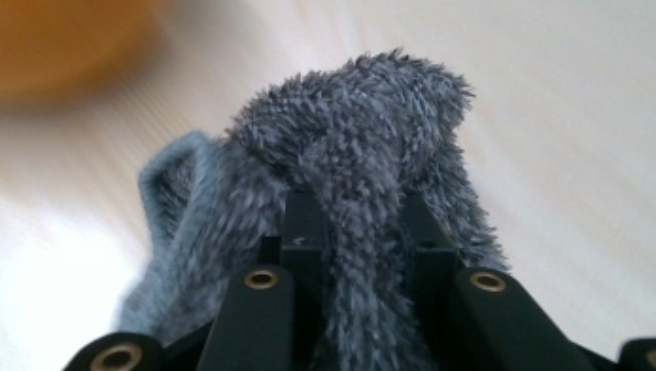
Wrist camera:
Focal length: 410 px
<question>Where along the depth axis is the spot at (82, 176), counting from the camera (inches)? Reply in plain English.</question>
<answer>The z-distance from the camera to the spot at (82, 176) is 5.4 in.</answer>
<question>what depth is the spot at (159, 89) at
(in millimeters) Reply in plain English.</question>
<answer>The spot at (159, 89) is at a depth of 158 mm.</answer>
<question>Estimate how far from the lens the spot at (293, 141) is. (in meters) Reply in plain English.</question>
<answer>Measured from the camera, the spot at (293, 141) is 0.097 m away.</answer>
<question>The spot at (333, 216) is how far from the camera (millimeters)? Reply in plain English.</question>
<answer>The camera sees the spot at (333, 216) at a depth of 86 mm.</answer>
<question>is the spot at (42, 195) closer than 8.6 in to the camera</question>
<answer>Yes.</answer>
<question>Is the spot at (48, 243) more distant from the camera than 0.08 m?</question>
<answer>Yes.</answer>
